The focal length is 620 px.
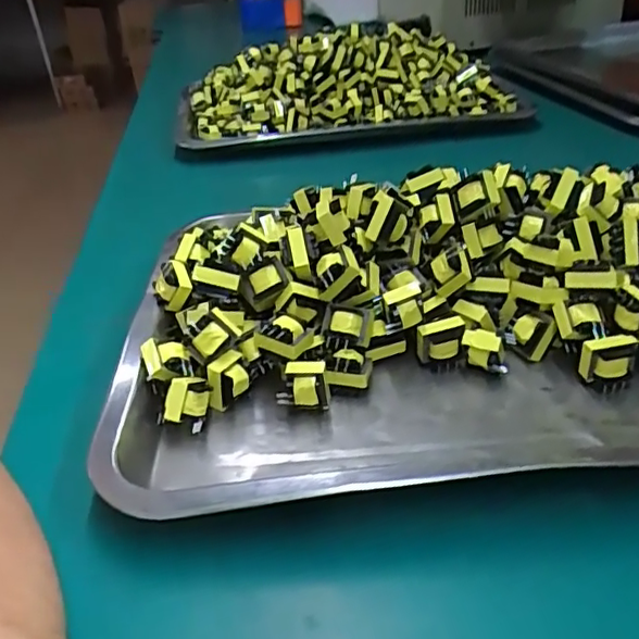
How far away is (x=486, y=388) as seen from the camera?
32.5 cm

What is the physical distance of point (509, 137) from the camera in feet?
2.21

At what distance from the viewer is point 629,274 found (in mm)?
326

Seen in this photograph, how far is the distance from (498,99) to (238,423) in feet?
1.77

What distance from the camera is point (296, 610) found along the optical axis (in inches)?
8.81

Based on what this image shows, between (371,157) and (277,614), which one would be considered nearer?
(277,614)

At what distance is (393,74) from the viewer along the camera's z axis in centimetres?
69.6

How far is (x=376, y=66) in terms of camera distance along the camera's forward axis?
0.69 meters

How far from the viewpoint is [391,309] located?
0.32m

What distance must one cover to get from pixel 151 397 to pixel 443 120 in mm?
488

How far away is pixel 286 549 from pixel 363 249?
166 millimetres

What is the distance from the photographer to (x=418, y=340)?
0.33 meters

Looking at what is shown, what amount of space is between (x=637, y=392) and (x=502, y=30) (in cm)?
86.1

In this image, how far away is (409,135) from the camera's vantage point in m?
0.66

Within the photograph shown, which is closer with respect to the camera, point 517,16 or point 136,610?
point 136,610

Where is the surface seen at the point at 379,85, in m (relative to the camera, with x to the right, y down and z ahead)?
(0.066, -0.256, 0.684)

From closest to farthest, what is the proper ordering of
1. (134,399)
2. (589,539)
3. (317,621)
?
(317,621) → (589,539) → (134,399)

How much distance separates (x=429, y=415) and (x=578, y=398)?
0.246 feet

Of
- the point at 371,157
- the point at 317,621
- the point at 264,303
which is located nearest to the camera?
the point at 317,621

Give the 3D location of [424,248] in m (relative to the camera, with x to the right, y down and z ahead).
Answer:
(0.062, -0.042, 0.367)

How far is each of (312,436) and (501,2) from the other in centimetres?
85.8

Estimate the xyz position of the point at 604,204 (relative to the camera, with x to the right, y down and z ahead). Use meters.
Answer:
(0.153, -0.062, 0.335)
